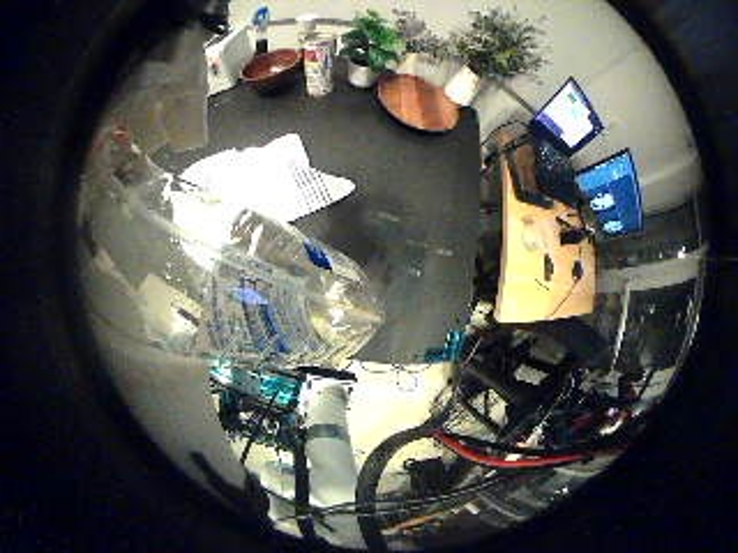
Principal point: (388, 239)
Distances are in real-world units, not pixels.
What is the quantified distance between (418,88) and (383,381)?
1.667 metres

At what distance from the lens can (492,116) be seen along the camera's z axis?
597mm

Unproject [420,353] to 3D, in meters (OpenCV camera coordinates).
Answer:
(0.067, 0.279, 0.348)

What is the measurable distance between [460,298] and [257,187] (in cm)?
51.8

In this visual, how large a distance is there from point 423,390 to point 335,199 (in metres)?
1.579

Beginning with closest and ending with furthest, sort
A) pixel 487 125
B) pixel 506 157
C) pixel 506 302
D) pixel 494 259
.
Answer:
pixel 506 302 < pixel 506 157 < pixel 487 125 < pixel 494 259

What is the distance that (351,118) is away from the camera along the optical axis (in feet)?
1.325

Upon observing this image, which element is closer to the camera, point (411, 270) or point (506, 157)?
point (411, 270)

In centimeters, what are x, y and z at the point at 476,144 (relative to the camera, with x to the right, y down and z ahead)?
(28.8, -30.7, 51.5)

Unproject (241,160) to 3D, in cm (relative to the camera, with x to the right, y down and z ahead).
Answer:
(-30.0, -14.6, 25.5)

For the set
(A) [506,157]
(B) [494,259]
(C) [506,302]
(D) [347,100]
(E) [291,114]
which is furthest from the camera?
(B) [494,259]

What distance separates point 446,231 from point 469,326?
3.949 ft

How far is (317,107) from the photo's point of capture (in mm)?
383

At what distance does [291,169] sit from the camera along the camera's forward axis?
0.975ft

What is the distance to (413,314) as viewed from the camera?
14.19 inches

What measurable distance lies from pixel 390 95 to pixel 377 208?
0.347 metres

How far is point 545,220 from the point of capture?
1.569ft

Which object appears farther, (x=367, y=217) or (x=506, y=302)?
(x=506, y=302)

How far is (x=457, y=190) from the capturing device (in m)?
0.452

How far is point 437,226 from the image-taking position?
0.413 metres

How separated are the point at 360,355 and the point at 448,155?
0.560 meters

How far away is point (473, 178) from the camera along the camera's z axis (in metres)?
0.478
